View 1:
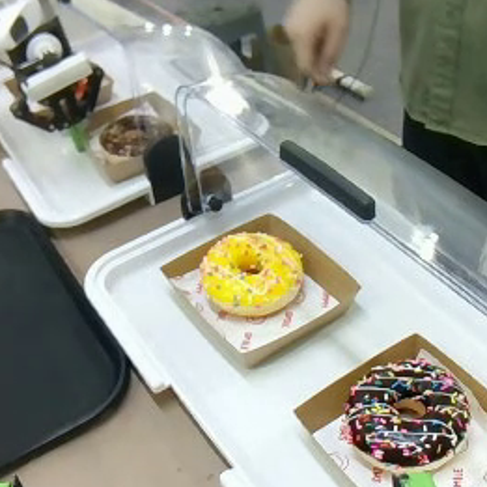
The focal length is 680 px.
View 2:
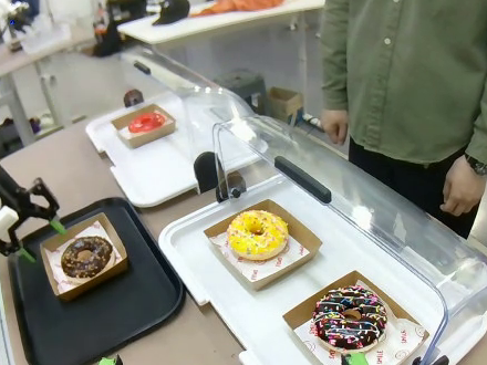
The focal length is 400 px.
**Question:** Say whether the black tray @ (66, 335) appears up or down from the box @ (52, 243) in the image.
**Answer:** down

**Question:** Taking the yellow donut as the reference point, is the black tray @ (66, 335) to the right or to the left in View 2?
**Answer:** left

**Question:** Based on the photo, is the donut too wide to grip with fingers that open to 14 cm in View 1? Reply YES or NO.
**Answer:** NO

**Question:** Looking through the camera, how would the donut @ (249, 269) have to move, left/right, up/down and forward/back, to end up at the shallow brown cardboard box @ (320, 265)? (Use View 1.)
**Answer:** right by 7 cm, up by 0 cm and back by 0 cm

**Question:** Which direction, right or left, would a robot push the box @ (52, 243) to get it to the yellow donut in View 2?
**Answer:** right

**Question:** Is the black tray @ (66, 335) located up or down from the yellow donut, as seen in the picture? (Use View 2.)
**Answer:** down

